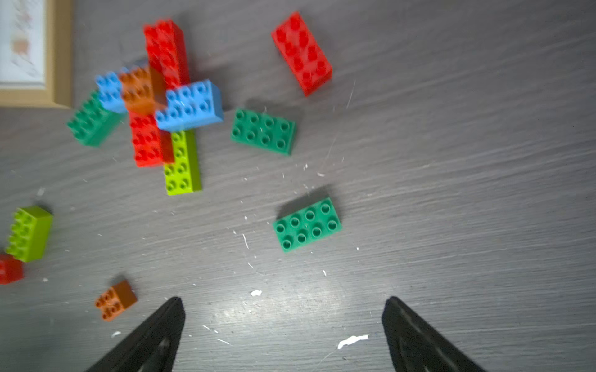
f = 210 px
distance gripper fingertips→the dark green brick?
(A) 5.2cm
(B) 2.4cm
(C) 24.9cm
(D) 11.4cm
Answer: D
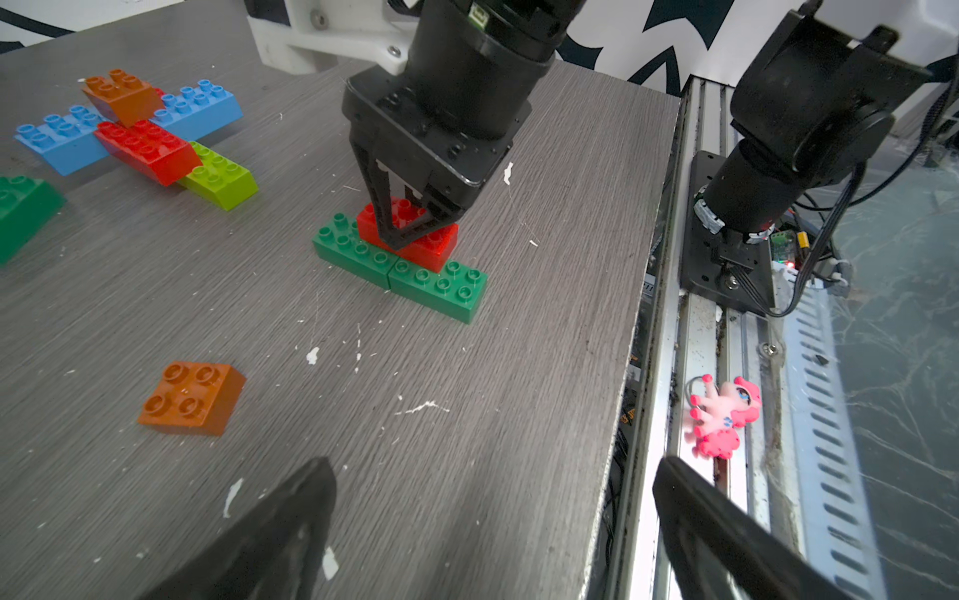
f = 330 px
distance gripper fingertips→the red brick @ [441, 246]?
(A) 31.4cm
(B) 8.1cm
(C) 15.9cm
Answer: C
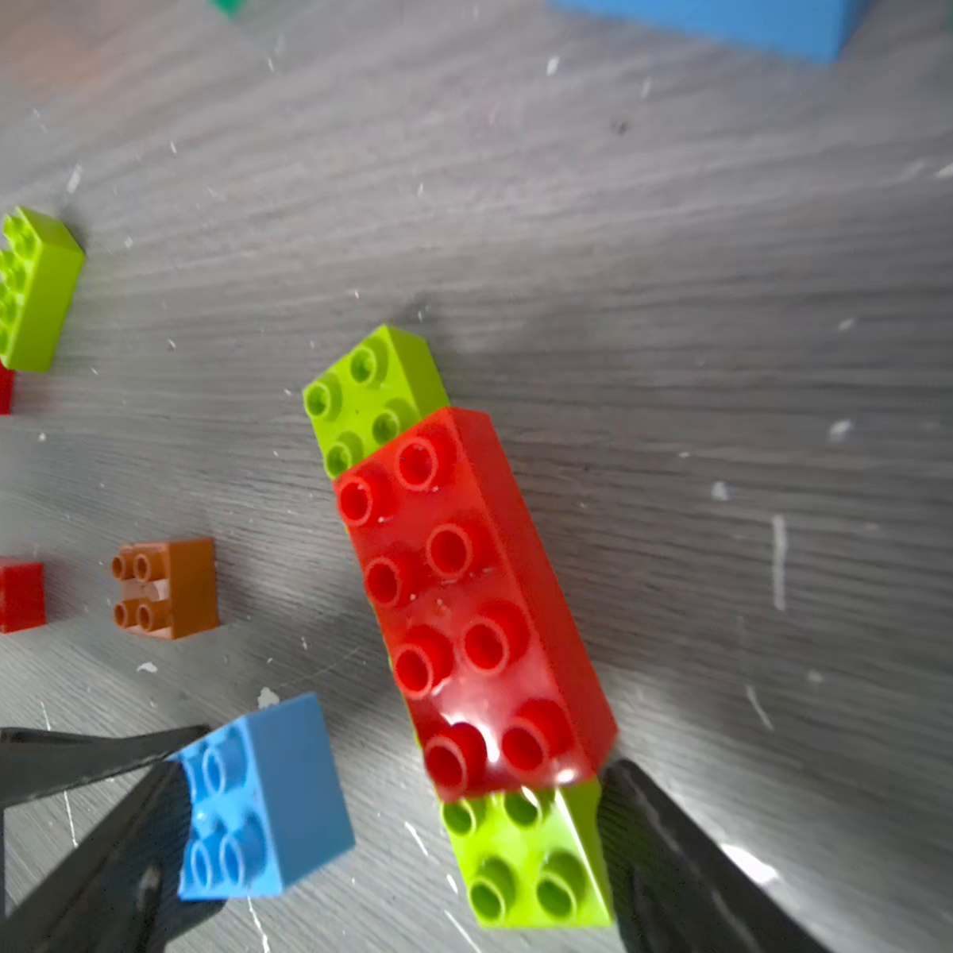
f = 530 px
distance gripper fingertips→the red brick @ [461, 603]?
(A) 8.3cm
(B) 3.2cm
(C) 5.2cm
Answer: B
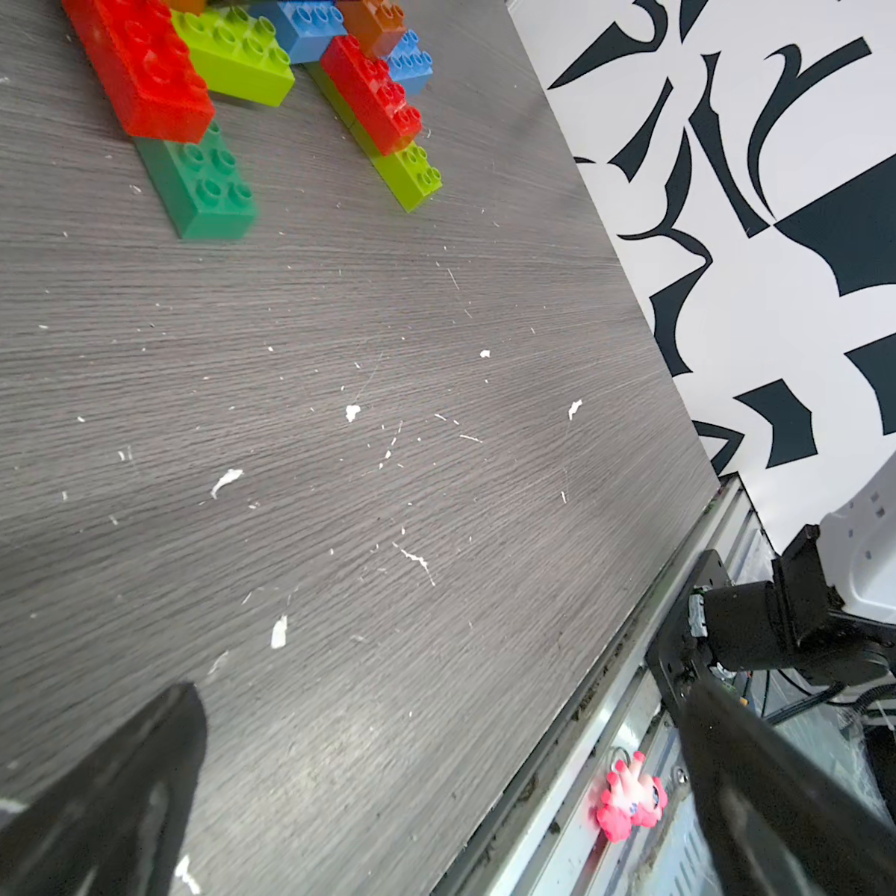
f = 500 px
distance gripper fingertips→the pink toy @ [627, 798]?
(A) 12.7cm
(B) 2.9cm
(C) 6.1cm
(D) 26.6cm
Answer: D
